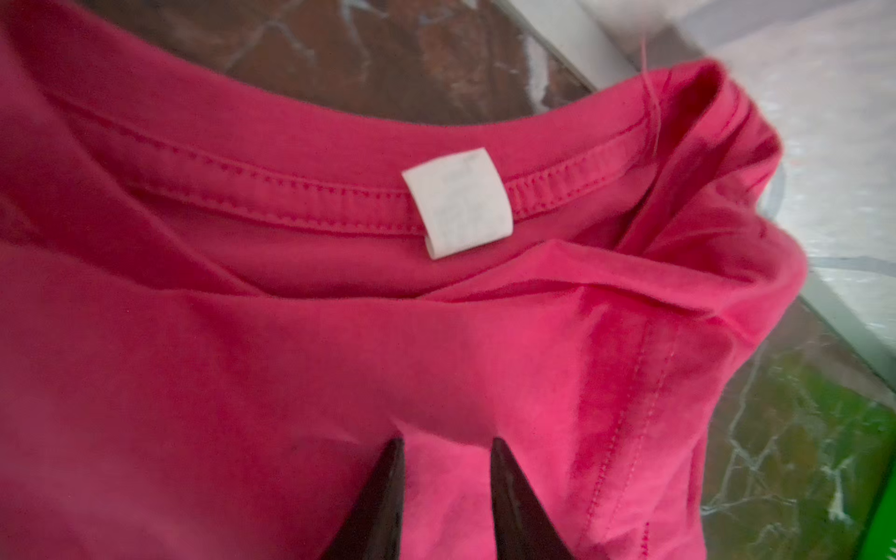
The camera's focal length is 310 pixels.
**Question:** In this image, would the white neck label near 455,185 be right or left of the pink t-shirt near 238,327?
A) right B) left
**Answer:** A

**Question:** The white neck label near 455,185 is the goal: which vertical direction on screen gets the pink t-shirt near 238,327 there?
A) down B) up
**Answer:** B

